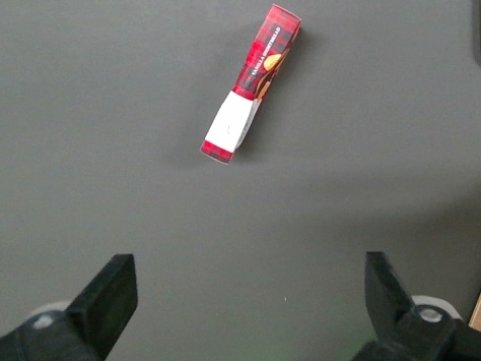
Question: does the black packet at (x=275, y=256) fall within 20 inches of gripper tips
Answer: I can't spot any black packet.

